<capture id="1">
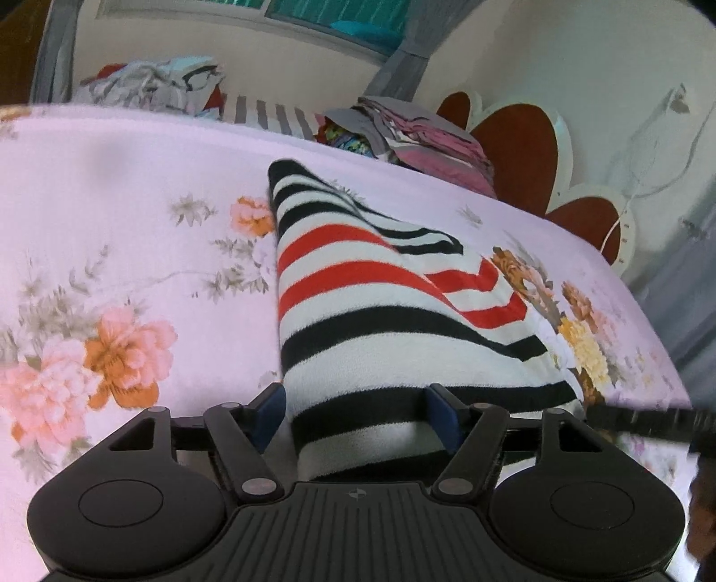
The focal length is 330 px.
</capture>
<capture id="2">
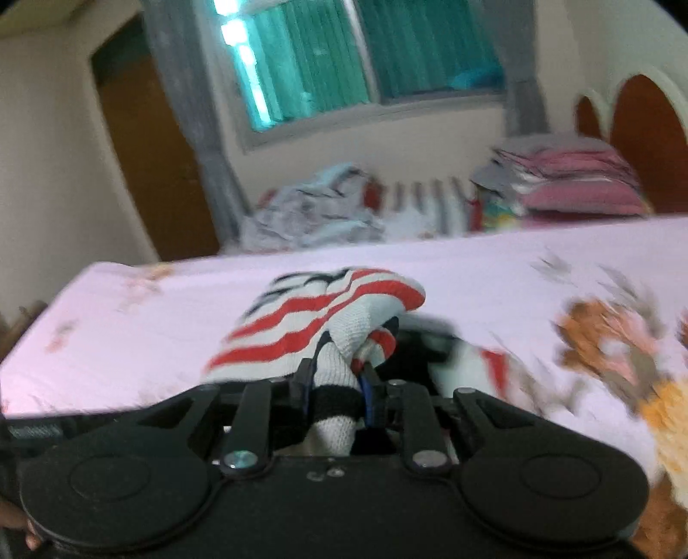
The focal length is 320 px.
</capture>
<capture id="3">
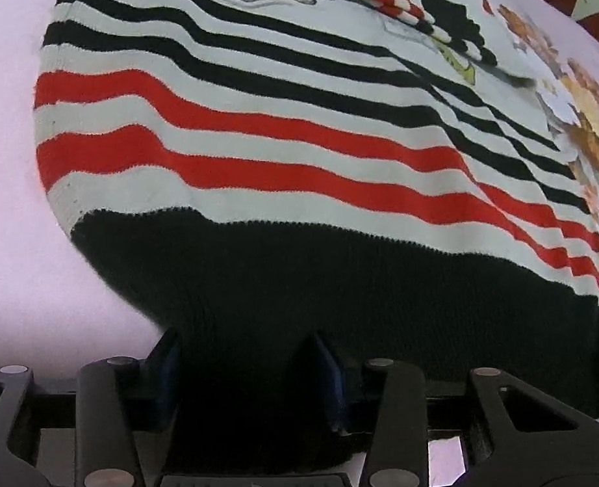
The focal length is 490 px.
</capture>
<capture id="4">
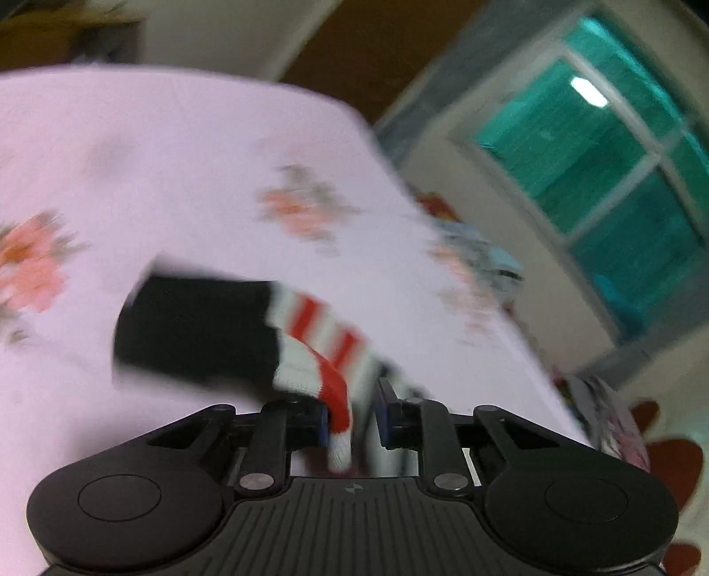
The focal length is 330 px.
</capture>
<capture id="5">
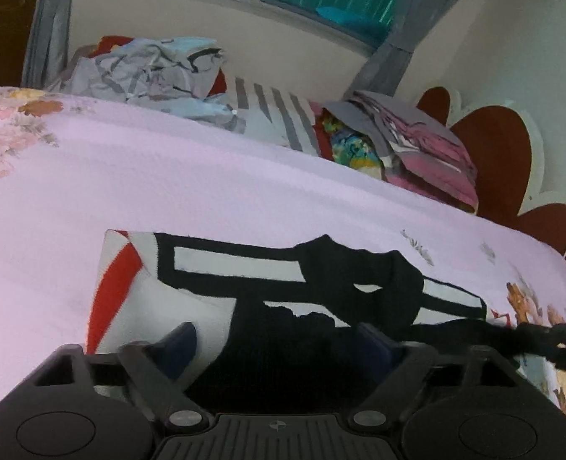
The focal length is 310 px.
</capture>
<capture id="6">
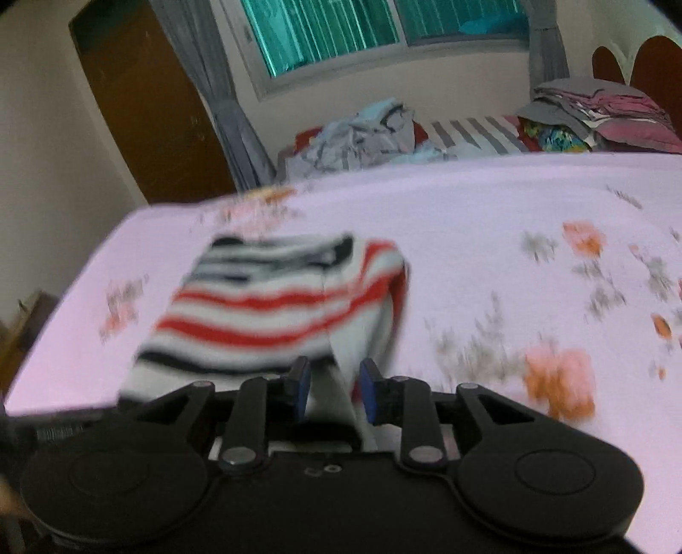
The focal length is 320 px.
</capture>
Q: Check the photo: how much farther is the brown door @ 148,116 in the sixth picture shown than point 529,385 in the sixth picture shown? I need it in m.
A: It's 1.461 m farther away.
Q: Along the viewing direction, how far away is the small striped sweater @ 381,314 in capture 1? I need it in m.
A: 0.175 m.
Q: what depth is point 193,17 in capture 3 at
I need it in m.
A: Close to 0.244 m.
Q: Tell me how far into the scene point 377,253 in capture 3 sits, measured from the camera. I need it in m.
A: Point 377,253 in capture 3 sits about 0.212 m away.
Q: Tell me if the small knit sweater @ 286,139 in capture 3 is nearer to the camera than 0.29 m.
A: yes
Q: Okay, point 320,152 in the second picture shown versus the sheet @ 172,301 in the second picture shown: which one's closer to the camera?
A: The sheet @ 172,301 in the second picture shown, by the look of it.
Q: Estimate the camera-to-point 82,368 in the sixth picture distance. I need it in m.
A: Around 0.320 m.
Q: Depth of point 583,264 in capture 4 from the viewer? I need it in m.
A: That's 1.627 m.
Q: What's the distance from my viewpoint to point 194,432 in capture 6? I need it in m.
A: Point 194,432 in capture 6 sits about 0.064 m away.
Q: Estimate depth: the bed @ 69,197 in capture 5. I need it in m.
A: Maybe 0.223 m.
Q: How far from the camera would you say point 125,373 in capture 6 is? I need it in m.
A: Depth: 0.298 m.
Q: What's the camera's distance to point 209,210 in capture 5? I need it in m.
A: The camera is 0.282 m from point 209,210 in capture 5.
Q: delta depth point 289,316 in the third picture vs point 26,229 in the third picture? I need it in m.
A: Looks like 0.030 m.
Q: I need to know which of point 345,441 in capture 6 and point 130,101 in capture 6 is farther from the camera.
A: Point 130,101 in capture 6, by depth.
